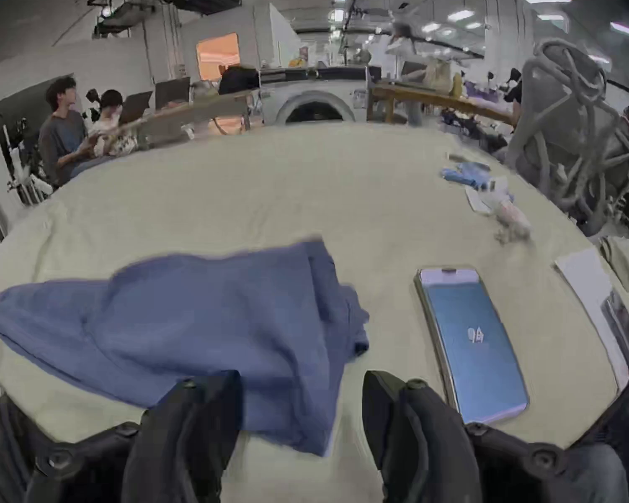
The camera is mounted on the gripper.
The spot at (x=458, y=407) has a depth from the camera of 12.5 cm.
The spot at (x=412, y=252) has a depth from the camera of 26.9 cm.
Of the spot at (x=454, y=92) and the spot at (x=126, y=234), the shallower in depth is the spot at (x=126, y=234).
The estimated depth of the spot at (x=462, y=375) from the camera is 14.4 cm.
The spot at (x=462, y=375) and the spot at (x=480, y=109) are 159.7 cm apart.
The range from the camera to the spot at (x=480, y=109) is 104.9 cm.
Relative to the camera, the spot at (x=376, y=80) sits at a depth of 111.3 cm.
